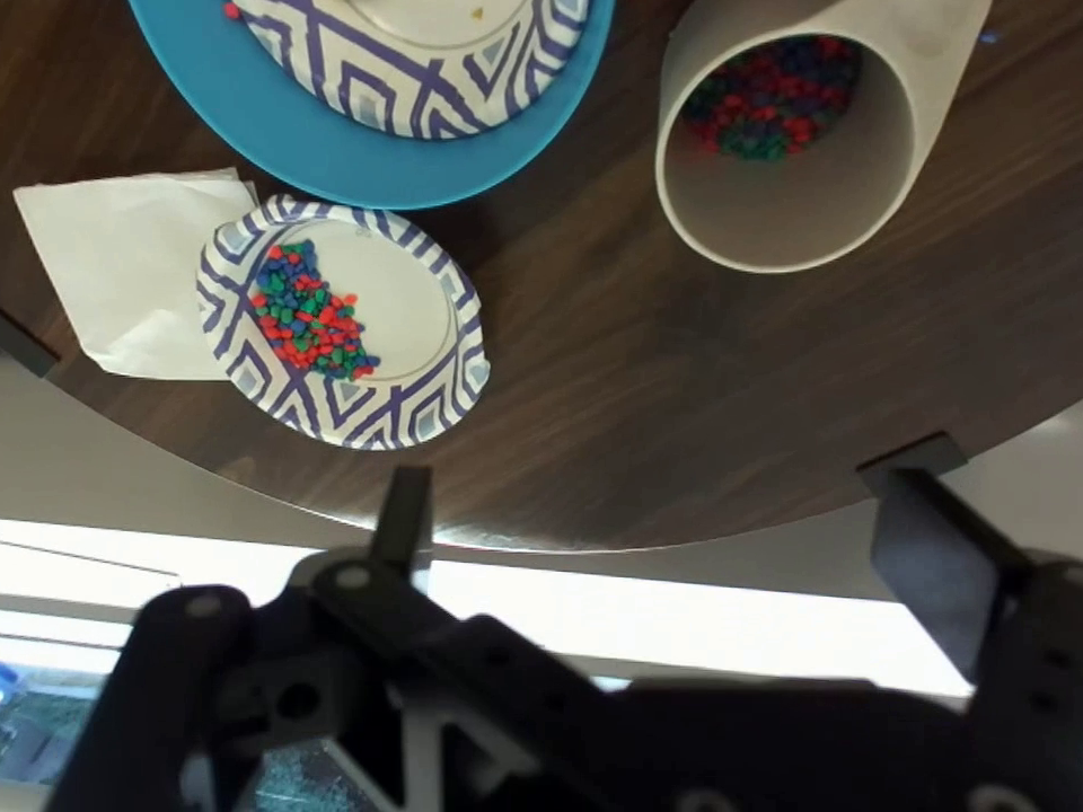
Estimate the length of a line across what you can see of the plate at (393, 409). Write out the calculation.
Real size ~ 14.6 cm
Edges: (199, 302), (483, 348)
Size in the image = sqrt((483 - 199)**2 + (348 - 302)**2) = 288 px
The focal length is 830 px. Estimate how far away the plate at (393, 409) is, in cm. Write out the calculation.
Depth = focal length * real size / size in the image = 830 * 14.6 / 288 = 42.1 cm
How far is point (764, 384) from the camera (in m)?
0.437
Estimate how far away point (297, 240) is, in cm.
42.3
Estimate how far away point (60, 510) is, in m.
0.958
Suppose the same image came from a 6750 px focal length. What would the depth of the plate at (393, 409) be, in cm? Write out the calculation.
Depth = focal length * real size / size in the image = 6750 * 14.6 / 288 = 342.2 cm
